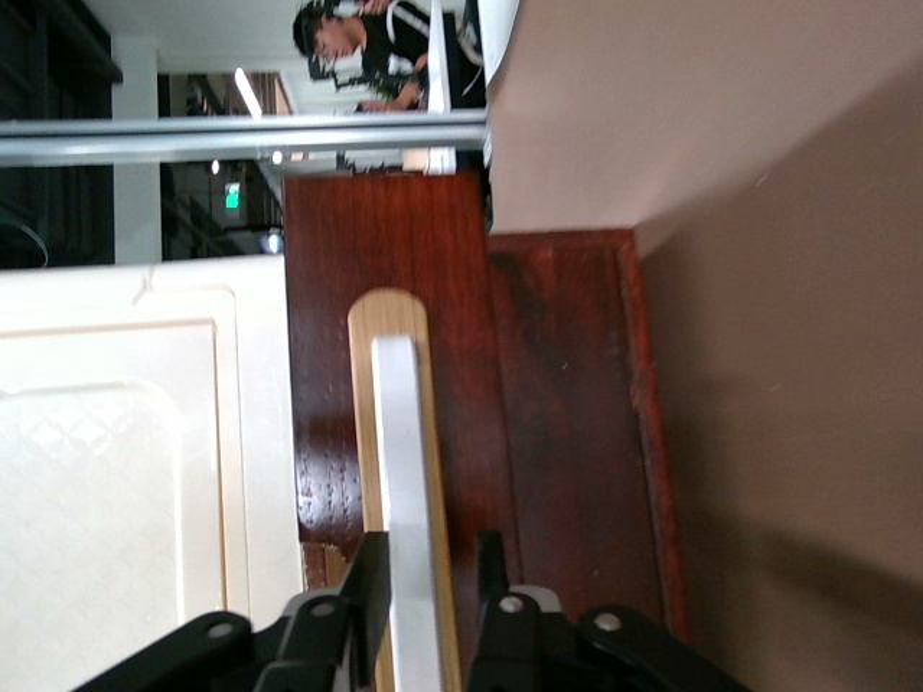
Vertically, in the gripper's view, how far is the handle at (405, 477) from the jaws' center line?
Up: 1.0 centimeters
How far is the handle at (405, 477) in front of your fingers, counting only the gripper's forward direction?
About 1.8 centimeters
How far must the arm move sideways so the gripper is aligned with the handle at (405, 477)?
Left: 0.7 centimeters
